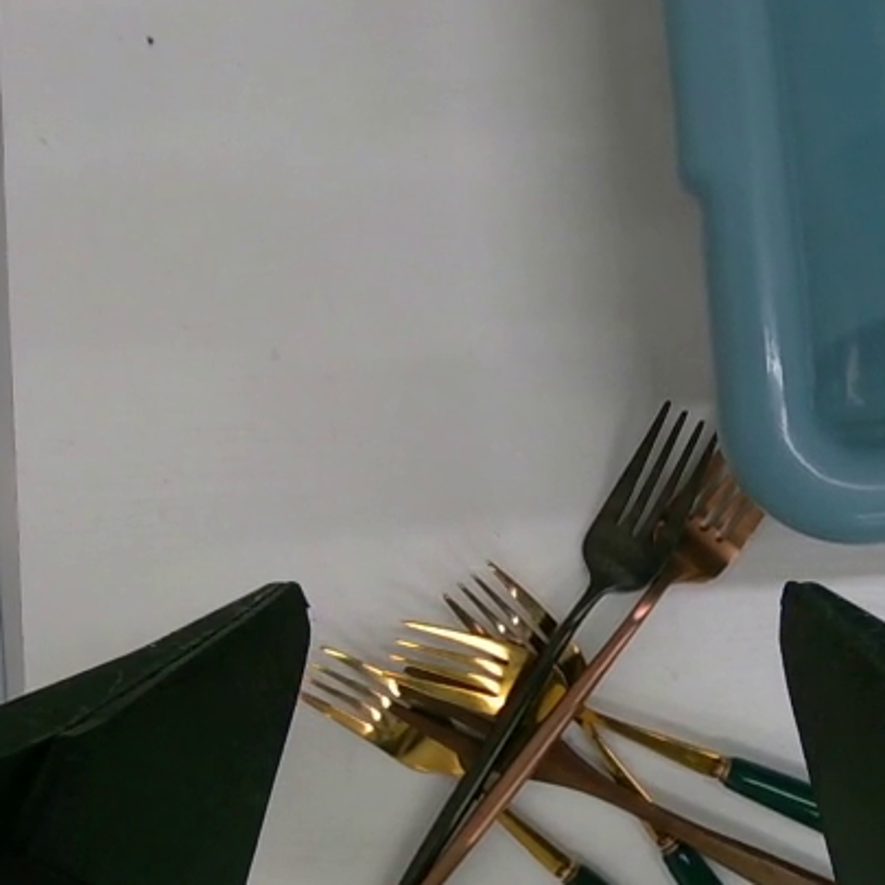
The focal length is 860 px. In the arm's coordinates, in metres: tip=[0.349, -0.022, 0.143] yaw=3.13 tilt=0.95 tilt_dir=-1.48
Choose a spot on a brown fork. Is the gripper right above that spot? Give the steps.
Brown fork: pixel (722, 518)
Where the gripper would land: (605, 581)
Error right in the image ≈ 0.037 m
Error up in the image ≈ 0.019 m
Image right, in the arm's axes = (cos(yaw), sin(yaw)) = (cos(3.13), sin(3.13)) = (-1.000, 0.012)
Image up, in the arm's axes = (-sin(yaw), cos(yaw)) = (-0.012, -1.000)
Move = error right × image right + error up × image up = 0.037 × (-1.000, 0.012) + 0.019 × (-0.012, -1.000) = (-0.037, -0.019) m
Target = tip + move = (0.349, -0.022) + (-0.037, -0.019) = (0.312, -0.041) m
Distance to move = √((-0.037)² + (-0.019)²) = 0.042 m
Lined up (within 0.02 m)? 0.042 ≥ 0.02, so no
